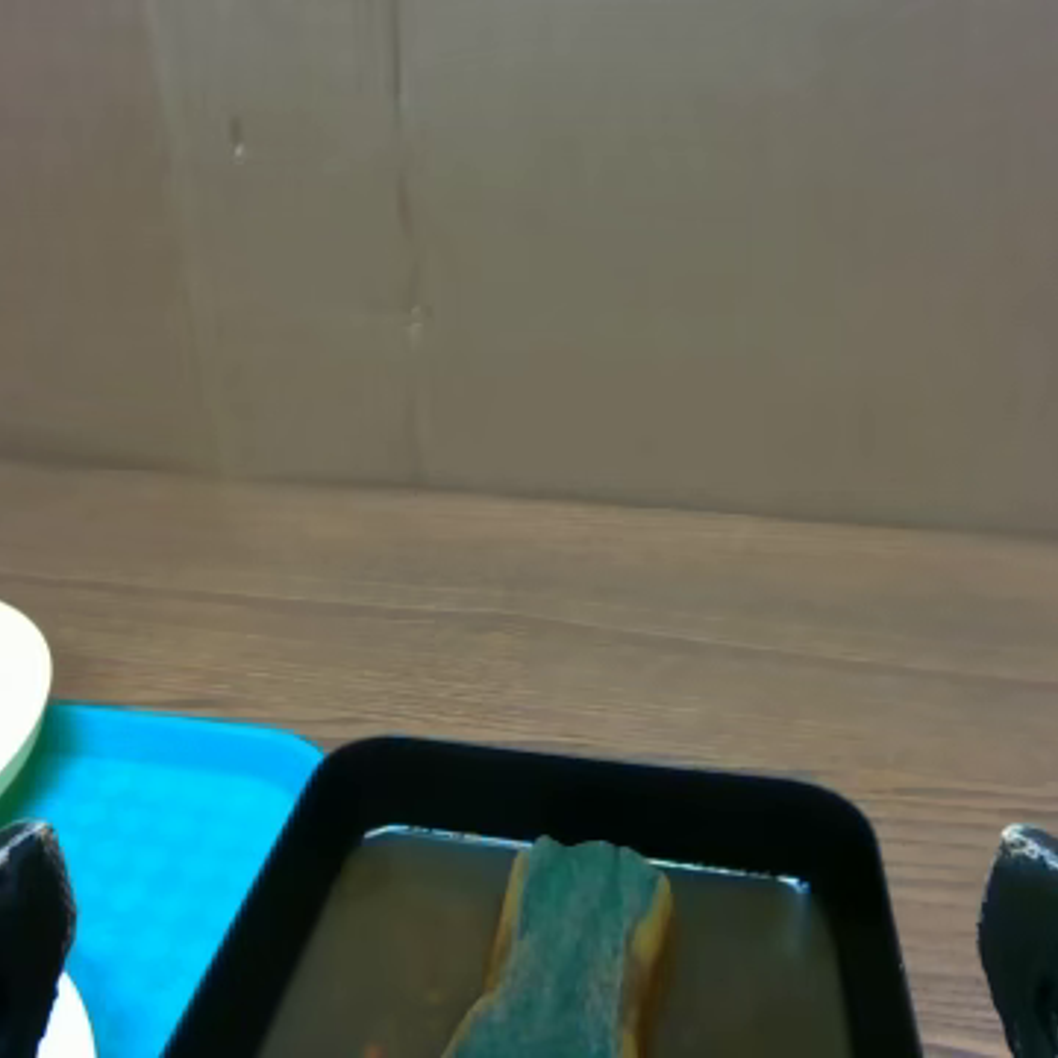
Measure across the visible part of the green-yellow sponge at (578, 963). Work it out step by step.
Actual size ≈ 4.8 cm
Opposite edges: (495, 942), (652, 983)
Size in pixels = sqrt((652 - 495)^2 + (983 - 942)^2) = 162 px
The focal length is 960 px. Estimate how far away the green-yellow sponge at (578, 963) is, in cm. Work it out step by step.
Depth = focal length * actual size / size in pixels = 960 * 4.8 / 162 = 28.4 cm
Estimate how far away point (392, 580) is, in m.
0.536
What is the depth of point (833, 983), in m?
0.296
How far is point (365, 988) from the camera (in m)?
0.294
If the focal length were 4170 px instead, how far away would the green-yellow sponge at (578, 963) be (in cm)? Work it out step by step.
Depth = focal length * actual size / size in pixels = 4170 * 4.8 / 162 = 123.6 cm
